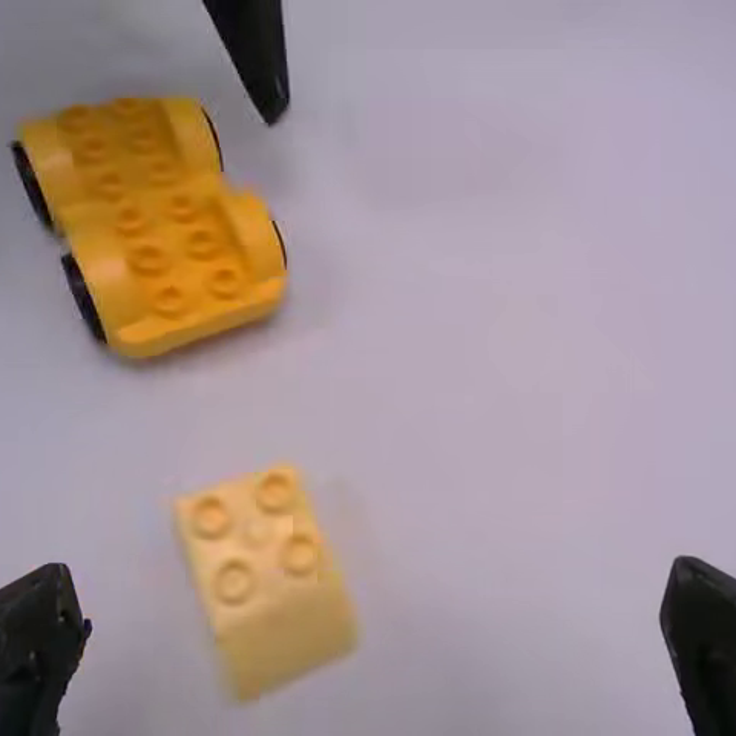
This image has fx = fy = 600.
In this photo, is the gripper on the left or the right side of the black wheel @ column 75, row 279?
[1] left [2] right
[2] right
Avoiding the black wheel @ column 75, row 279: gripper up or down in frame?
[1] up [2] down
[2] down
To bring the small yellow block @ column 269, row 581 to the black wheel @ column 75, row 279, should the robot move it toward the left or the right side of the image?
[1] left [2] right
[1] left
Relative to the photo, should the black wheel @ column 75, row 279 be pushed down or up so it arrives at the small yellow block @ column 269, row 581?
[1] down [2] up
[1] down
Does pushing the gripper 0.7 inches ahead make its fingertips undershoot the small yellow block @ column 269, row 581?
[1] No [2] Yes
[2] Yes
